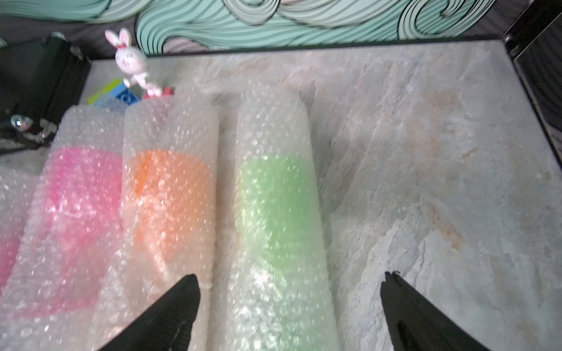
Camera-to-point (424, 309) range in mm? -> About 70 mm.
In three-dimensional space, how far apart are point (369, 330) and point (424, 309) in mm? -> Looks like 184 mm.
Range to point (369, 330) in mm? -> Roughly 211 mm from the viewpoint.
